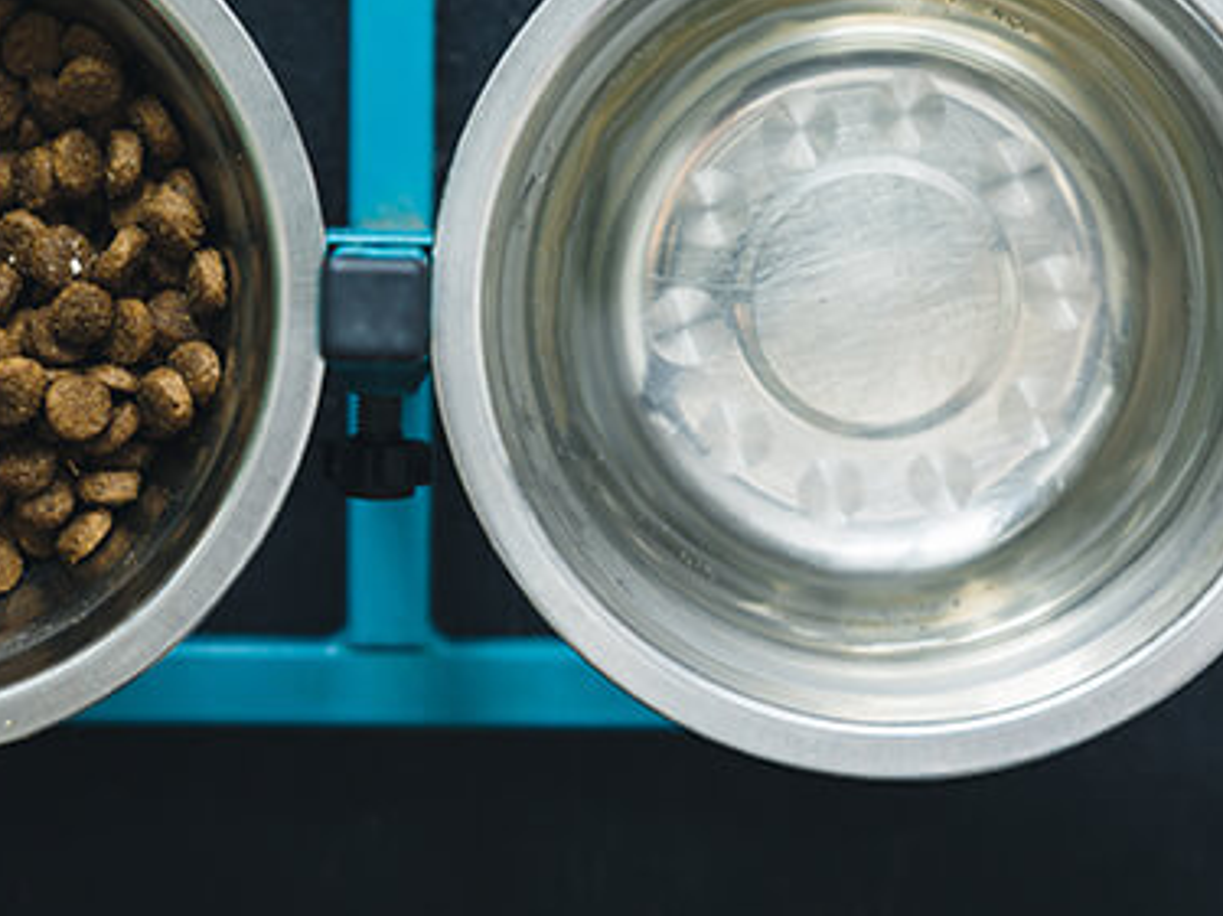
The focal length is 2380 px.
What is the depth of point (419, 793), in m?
0.627
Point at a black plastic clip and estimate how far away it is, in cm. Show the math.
Pixel: (376, 363)
Opposite edges: (376, 242), (379, 497)
Size in the image = √((379 − 376)² + (497 − 242)²) = 255 px
Actual size ≈ 5.1 cm
Distance = focal length × actual size ÷ size in the image = 2380 × 5.1 ÷ 255 = 47.6 cm
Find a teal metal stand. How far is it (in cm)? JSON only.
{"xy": [392, 158], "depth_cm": 57.2}
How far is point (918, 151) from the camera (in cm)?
54.4
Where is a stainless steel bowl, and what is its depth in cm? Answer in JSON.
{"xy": [898, 304], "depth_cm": 53.6}
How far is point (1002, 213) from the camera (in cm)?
54.2
